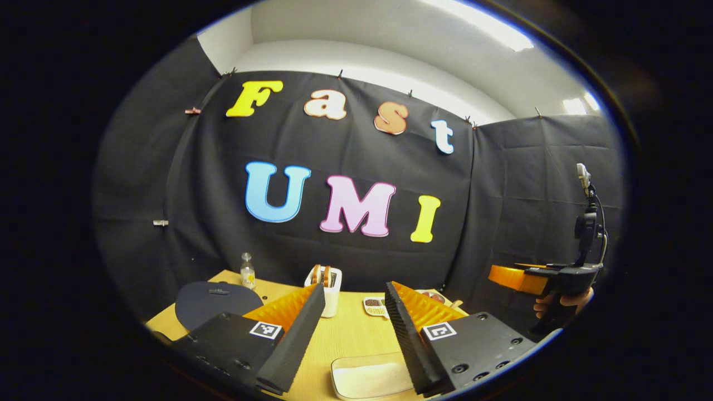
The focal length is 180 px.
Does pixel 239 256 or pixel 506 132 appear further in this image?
pixel 506 132

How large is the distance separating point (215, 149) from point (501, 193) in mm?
1656

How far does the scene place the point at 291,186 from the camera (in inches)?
32.17

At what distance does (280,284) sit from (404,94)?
146.5cm

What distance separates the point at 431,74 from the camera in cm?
108.9

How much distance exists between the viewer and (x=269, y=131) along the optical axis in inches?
30.86

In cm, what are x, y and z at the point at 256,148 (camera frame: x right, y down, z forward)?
(-53.0, -31.6, 76.8)

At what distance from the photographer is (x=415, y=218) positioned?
0.971 m

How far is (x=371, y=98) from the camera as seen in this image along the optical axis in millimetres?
920

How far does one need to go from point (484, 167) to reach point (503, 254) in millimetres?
651

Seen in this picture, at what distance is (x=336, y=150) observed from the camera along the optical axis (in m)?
0.872

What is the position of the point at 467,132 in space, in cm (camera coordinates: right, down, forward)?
(79.1, -59.9, 107.3)

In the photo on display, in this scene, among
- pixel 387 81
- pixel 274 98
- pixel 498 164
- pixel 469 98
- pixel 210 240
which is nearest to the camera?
pixel 210 240

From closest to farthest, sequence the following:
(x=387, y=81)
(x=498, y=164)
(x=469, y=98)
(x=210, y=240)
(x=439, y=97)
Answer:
(x=210, y=240), (x=498, y=164), (x=387, y=81), (x=439, y=97), (x=469, y=98)

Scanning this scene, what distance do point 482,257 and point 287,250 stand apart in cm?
109.8

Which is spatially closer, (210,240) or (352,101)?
(210,240)

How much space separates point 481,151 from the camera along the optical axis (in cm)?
103.0

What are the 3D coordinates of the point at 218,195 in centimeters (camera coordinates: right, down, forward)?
(-72.7, -5.0, 70.6)

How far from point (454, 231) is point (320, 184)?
87.4 centimetres

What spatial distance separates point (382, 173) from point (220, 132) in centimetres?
96.0

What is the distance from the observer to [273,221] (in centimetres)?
79.2

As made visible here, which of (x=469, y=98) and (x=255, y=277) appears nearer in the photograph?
(x=255, y=277)

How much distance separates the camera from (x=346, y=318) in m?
0.551
